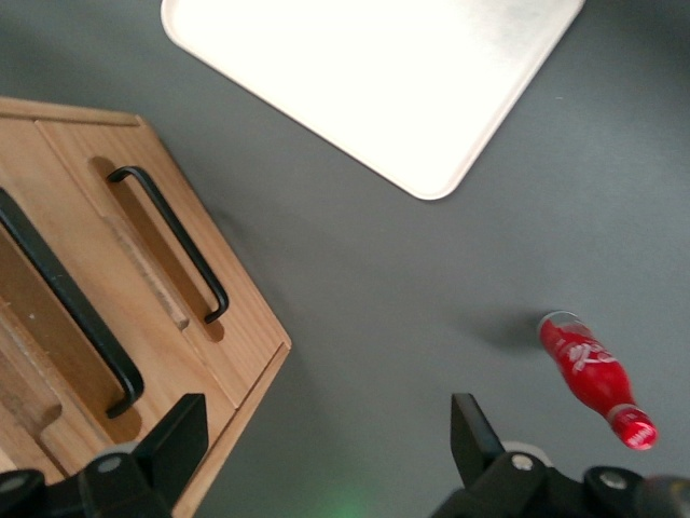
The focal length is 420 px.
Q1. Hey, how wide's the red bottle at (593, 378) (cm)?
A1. 5.1 cm

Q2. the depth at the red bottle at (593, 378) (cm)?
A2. 37.9 cm

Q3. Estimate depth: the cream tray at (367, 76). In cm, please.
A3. 45.5 cm

